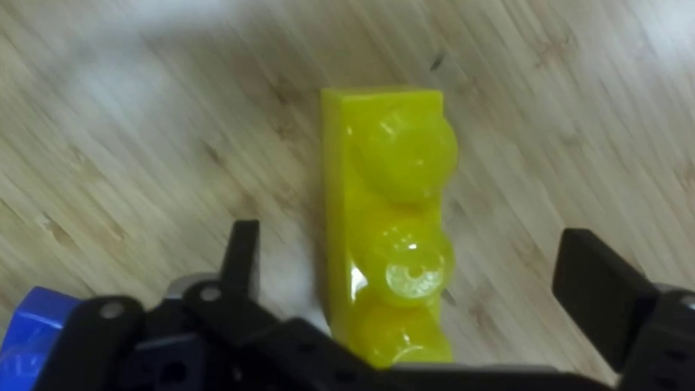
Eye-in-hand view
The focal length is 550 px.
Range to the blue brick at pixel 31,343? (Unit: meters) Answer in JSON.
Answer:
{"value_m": 0.165}
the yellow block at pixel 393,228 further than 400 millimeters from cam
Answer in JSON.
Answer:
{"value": false}
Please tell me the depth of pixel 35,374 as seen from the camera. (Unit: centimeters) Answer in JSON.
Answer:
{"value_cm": 15.8}
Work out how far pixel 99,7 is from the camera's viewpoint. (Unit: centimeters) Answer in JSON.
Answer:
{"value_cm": 16.7}
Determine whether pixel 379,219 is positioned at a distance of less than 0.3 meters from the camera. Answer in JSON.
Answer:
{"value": true}
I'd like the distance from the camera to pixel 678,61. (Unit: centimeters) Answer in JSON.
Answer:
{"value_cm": 21.5}
